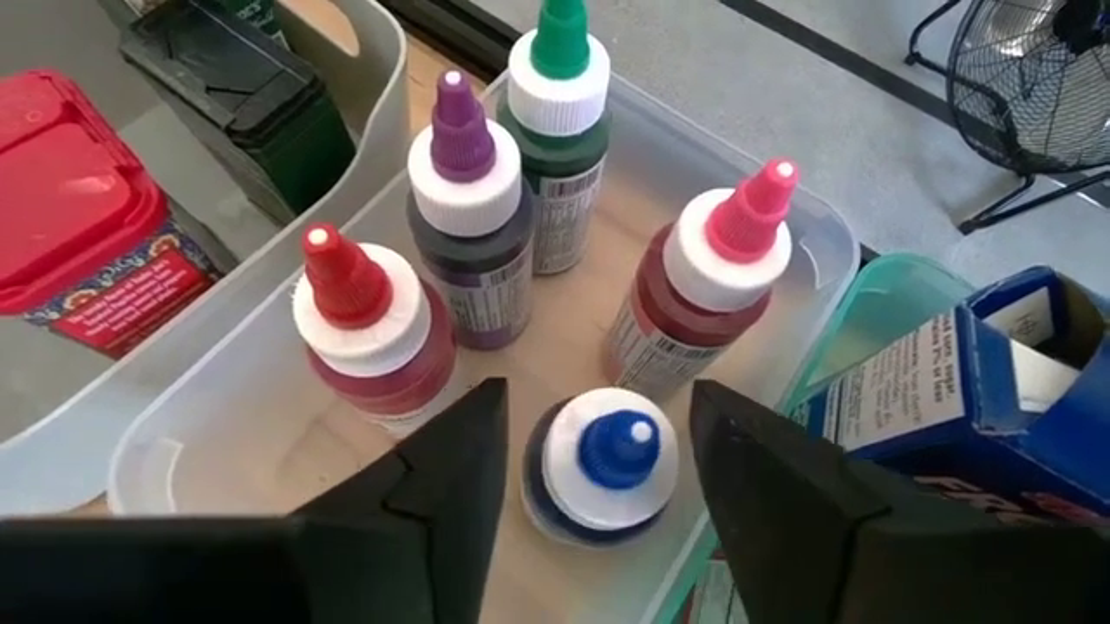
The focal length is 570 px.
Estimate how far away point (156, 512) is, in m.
0.136
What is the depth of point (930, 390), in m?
0.103
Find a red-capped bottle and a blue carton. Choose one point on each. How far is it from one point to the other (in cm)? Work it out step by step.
Red-capped bottle: at (715, 260), depth: about 12.7 cm
Blue carton: at (973, 408), depth: about 9.3 cm
Difference across the image: about 4.3 cm
Depth difference = 12.7 - 9.3 = 3.4 cm
Total distance = sqrt(difference across the image^2 + depth difference^2) = sqrt(4.3^2 + 3.4^2) = 5.5 cm
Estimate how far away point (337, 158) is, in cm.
17.9
